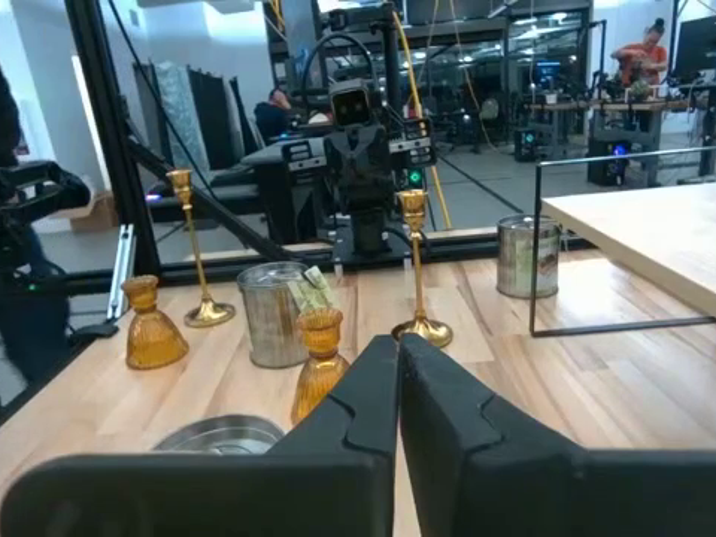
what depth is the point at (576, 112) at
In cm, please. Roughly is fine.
540 cm
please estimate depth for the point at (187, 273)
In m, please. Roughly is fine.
0.78 m
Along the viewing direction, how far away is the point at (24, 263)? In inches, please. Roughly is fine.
31 in
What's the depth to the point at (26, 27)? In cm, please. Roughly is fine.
456 cm
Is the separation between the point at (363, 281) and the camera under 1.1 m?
yes
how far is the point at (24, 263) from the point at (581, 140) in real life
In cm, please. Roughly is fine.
579 cm
